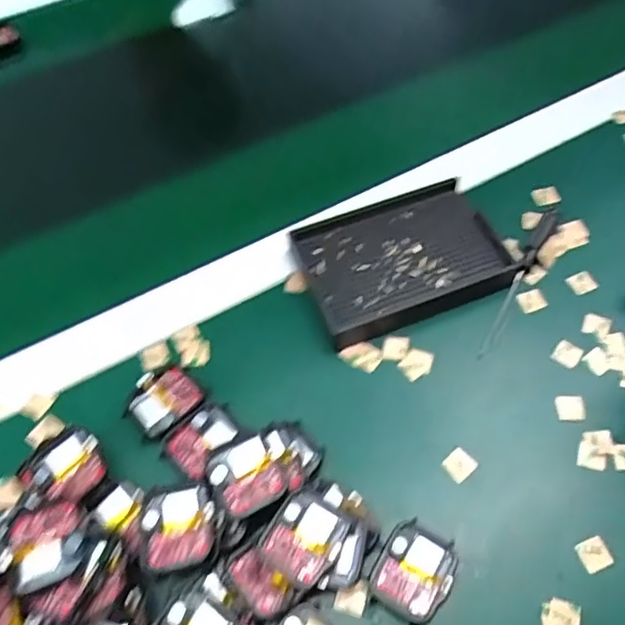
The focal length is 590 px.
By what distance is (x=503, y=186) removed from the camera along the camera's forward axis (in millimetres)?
457

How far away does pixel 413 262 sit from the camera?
40.9cm

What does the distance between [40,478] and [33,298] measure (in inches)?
9.94

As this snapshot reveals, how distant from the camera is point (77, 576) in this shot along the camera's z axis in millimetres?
300

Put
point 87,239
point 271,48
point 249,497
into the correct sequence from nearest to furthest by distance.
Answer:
point 249,497
point 87,239
point 271,48

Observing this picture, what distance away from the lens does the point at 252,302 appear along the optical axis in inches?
16.27

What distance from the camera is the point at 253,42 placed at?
2.567 ft

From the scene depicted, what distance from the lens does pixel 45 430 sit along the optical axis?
37.2 centimetres

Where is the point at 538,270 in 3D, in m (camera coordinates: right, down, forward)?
(0.160, -0.030, 0.415)

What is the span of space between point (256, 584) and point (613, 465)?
0.702ft

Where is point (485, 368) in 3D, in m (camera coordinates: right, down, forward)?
(0.112, 0.036, 0.380)

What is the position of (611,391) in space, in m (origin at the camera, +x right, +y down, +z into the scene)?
(0.189, 0.050, 0.367)

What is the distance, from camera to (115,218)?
532 mm

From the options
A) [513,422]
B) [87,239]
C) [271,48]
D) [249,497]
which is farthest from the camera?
[271,48]

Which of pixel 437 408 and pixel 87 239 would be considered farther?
pixel 87 239

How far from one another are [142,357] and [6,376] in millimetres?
86

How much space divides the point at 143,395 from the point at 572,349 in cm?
27.7

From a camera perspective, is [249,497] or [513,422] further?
[513,422]

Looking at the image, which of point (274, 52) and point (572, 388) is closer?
point (572, 388)

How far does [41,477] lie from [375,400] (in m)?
0.198

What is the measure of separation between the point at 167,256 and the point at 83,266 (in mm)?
74

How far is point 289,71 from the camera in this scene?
794mm

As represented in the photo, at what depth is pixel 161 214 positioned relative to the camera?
1.780ft
